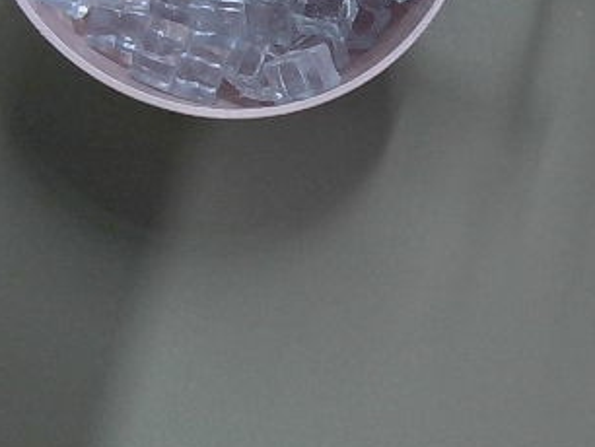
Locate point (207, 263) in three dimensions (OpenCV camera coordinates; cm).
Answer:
(-4.4, 2.0, 44.8)

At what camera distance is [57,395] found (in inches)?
17.28

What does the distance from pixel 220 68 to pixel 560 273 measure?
0.203m

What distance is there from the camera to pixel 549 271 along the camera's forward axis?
1.510ft

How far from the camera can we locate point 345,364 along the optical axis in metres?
0.449

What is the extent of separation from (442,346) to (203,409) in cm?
12.2

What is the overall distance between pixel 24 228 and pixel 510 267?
243mm

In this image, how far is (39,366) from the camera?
0.439 meters

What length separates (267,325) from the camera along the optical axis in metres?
0.448

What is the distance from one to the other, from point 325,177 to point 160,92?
0.334ft

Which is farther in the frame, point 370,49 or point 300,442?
point 300,442

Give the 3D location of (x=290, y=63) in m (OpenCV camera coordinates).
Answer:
(-0.003, -0.071, 0.397)

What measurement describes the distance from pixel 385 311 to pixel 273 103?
12.3 centimetres

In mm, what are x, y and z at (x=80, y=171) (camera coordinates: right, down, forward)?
(-106, -26, 447)

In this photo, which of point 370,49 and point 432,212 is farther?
point 432,212

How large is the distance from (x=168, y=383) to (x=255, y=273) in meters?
0.068

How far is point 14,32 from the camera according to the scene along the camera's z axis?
1.476 feet

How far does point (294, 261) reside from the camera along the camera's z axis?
451mm

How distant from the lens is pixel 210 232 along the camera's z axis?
0.449 m

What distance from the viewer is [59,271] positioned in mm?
443
